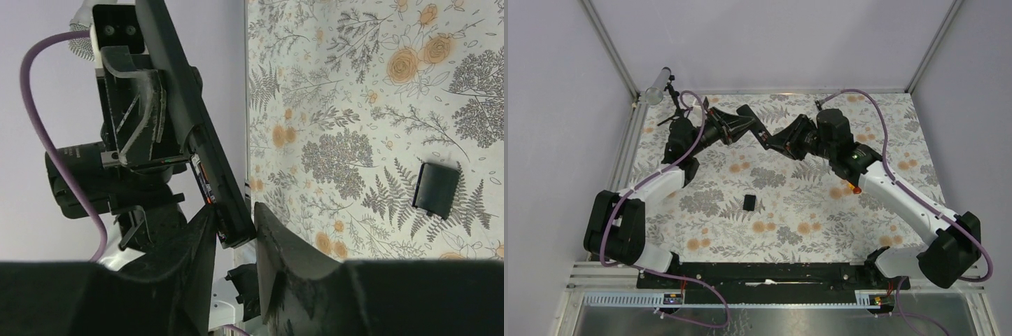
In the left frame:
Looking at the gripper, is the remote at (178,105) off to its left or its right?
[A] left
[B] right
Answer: A
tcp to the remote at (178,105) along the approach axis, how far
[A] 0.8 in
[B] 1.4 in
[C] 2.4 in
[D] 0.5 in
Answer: B
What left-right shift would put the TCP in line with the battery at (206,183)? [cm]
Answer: 1.3 cm left
